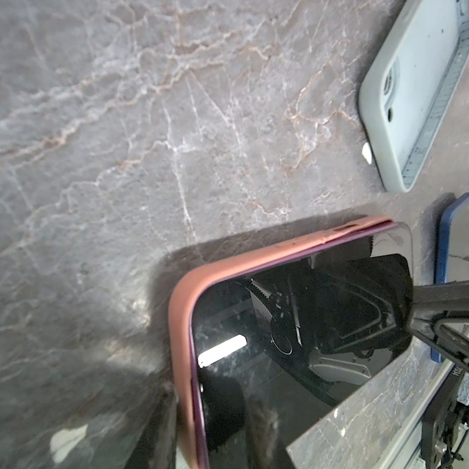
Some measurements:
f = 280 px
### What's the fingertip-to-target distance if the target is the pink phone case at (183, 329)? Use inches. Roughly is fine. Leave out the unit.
1

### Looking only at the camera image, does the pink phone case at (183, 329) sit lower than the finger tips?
no

